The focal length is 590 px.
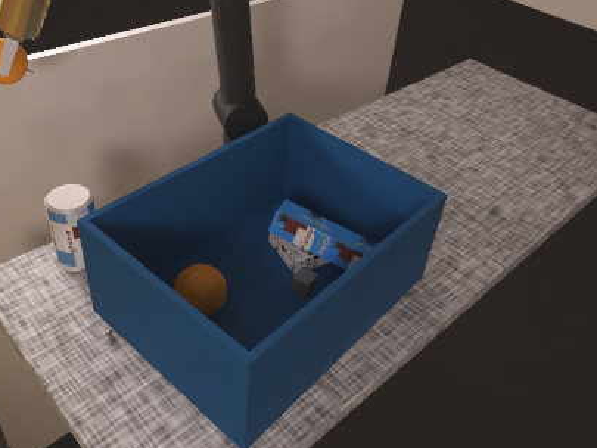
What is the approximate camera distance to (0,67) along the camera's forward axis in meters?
0.766

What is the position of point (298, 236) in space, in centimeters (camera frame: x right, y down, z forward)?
(0.0, 1.9, 88.9)

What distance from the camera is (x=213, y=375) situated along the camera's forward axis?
0.658 metres

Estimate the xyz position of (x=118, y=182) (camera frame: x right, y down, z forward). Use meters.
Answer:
(-0.404, -0.094, 1.309)

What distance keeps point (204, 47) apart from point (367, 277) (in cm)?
76.2

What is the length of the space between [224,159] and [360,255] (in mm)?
248

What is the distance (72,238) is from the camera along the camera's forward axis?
838mm

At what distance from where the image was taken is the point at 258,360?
601mm

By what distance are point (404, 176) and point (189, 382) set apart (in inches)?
16.25

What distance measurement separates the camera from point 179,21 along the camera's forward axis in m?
1.200

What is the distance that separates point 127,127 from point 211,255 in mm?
463

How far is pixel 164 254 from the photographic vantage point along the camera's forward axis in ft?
2.879

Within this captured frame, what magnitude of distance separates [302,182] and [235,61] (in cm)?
23.7

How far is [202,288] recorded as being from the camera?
0.789 metres

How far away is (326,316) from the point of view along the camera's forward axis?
2.266 ft

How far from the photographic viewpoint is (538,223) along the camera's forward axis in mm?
1077

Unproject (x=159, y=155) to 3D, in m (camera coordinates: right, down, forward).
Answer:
(-0.323, -0.159, 1.354)
